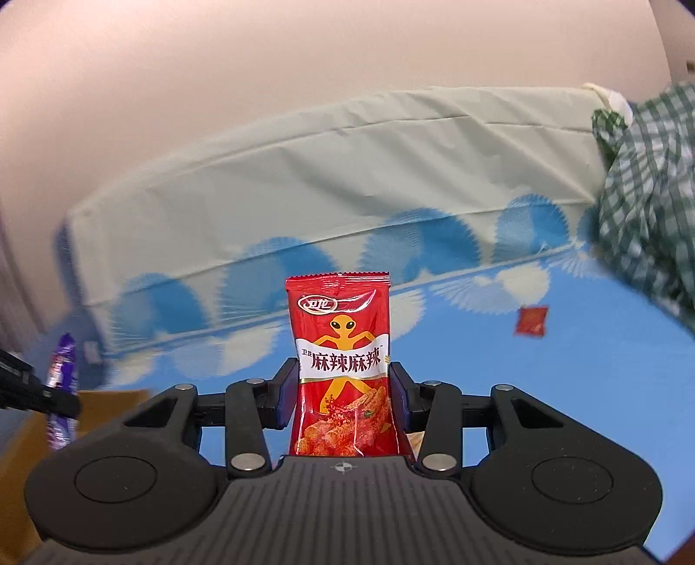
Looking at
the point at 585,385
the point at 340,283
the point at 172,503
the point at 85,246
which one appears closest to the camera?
the point at 172,503

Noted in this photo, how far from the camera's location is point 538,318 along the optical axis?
0.510m

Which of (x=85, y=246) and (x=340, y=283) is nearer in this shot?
(x=340, y=283)

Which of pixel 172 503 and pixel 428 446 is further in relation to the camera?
pixel 428 446

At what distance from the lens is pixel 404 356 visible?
0.523 meters

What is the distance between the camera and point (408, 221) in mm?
634

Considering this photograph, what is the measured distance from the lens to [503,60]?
0.630m

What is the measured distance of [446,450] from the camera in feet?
0.199

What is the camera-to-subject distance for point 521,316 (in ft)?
1.741

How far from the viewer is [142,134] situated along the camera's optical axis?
0.638 meters

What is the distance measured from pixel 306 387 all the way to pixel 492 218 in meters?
0.637

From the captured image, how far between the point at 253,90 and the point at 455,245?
581 mm

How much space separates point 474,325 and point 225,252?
50.1 centimetres

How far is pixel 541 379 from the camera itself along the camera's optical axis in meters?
0.398

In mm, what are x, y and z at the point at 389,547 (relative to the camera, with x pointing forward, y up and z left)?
(36, -37, -7)

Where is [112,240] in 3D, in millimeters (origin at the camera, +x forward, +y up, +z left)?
(595, 114, 527)

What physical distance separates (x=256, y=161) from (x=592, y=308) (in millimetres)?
715
